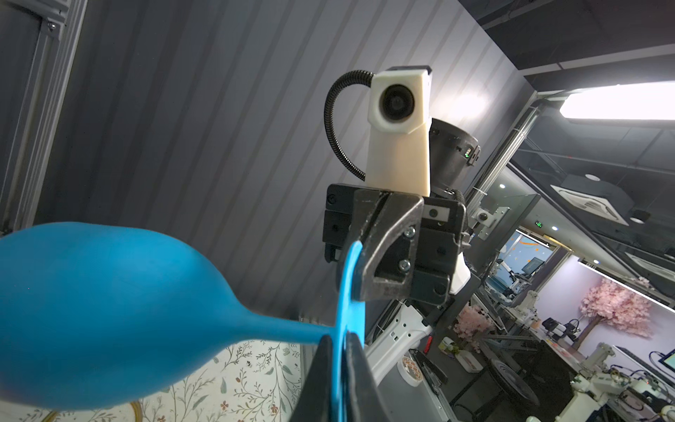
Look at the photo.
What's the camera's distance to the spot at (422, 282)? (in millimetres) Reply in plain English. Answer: The range from the camera to the spot at (422, 282) is 171 mm.
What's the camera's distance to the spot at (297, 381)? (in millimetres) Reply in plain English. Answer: The range from the camera to the spot at (297, 381) is 588 mm.
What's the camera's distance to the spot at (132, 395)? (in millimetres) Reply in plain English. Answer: The range from the camera to the spot at (132, 395) is 92 mm.
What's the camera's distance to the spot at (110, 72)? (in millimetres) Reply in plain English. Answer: The range from the camera to the spot at (110, 72) is 494 mm.
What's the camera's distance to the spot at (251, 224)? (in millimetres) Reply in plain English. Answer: The range from the camera to the spot at (251, 224) is 654 mm.
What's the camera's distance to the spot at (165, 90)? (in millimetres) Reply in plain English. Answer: The range from the camera to the spot at (165, 90) is 520 mm.
